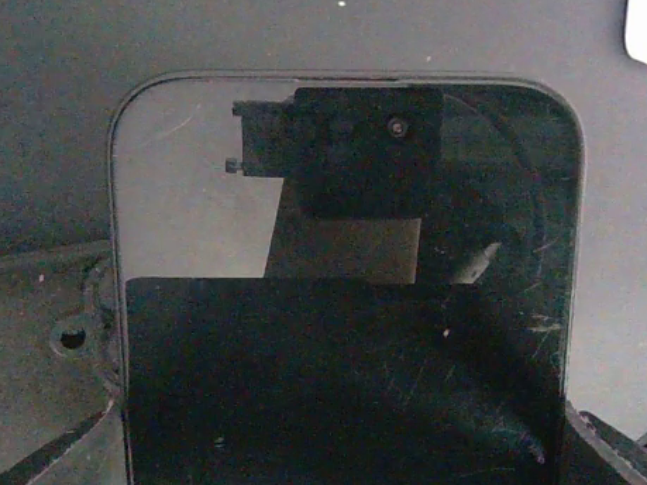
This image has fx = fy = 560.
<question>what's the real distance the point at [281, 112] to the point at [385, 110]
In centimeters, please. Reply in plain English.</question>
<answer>Straight-line distance, the point at [281, 112] to the point at [385, 110]: 1.6 cm.</answer>
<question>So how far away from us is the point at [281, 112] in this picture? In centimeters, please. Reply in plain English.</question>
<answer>The point at [281, 112] appears at a camera distance of 8.5 cm.</answer>
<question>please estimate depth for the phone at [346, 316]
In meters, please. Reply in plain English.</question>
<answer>The phone at [346, 316] lies at roughly 0.088 m from the camera.</answer>
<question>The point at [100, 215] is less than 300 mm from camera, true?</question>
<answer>yep</answer>
